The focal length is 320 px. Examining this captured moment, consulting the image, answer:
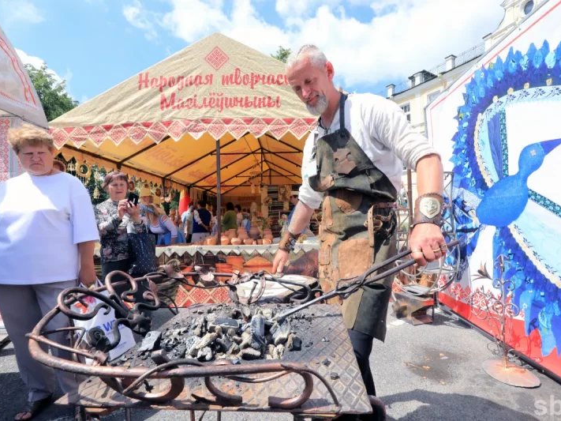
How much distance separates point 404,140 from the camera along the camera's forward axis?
1539mm

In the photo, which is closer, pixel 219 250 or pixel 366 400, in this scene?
pixel 366 400

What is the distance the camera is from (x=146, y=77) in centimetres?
477

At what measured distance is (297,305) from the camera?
69.4 inches

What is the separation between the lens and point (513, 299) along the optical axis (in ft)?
9.80

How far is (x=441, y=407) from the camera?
2.32 m

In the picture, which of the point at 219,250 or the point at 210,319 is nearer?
the point at 210,319

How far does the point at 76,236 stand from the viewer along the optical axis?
2229 millimetres

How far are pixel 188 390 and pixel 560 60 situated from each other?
3241mm

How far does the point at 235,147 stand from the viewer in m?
7.61

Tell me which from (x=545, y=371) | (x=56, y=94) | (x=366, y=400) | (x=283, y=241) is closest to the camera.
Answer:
(x=366, y=400)

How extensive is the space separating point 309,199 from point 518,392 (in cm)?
226

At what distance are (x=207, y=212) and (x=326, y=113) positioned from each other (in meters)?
6.55

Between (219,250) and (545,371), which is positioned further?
(219,250)

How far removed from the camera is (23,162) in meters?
2.19

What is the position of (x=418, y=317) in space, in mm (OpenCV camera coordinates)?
(1793, 1392, 4127)

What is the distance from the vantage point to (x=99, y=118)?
188 inches

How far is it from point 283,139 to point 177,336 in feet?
19.5

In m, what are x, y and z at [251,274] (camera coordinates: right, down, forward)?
(-0.17, 0.37, 1.88)

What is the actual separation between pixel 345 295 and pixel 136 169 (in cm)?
721

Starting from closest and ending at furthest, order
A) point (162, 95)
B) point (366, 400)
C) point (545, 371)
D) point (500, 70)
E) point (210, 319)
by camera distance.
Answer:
point (366, 400), point (210, 319), point (545, 371), point (500, 70), point (162, 95)

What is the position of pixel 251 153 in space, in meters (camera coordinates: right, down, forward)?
(-0.74, -1.45, 8.19)

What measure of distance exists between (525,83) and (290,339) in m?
3.08
